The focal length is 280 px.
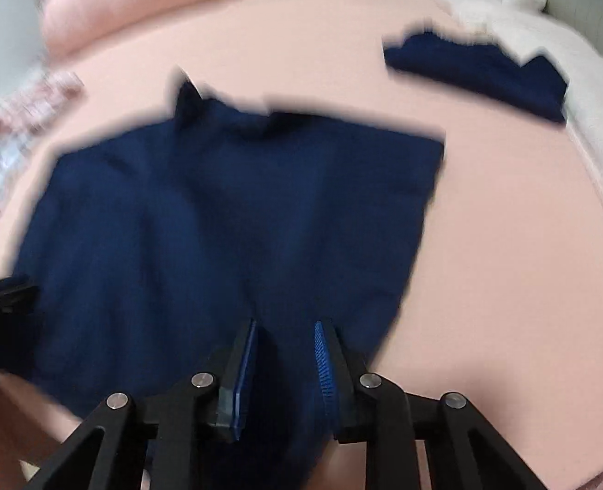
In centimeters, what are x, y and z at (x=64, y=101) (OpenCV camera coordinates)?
(-44.1, -28.7, 35.3)

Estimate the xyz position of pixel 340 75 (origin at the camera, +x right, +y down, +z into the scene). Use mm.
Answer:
(44, -180, 265)

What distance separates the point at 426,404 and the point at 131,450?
82 mm

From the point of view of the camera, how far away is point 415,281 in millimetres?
151

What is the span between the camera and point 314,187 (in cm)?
16.3

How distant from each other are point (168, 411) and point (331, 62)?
34.6 centimetres

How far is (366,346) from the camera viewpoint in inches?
4.87

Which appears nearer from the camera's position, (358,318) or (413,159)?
(358,318)

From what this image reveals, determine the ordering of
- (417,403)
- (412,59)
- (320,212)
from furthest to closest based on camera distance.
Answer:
1. (412,59)
2. (320,212)
3. (417,403)

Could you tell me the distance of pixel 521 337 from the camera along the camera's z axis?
0.125 m

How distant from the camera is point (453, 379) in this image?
0.122 m

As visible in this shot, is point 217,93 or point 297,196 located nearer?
point 297,196

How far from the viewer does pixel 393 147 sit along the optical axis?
0.178 m

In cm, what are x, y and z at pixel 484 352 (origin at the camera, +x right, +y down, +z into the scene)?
(10.2, 5.7, 12.6)

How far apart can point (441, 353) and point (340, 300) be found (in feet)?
0.208

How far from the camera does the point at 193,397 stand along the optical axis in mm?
65

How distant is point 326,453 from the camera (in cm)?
11.1

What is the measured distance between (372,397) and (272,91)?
27.8cm

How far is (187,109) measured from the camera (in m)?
0.213

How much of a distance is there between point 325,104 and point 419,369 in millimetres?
223

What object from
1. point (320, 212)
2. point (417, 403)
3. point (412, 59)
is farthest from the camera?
point (412, 59)

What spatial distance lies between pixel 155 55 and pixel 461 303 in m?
0.597

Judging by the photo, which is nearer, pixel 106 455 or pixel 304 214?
pixel 106 455
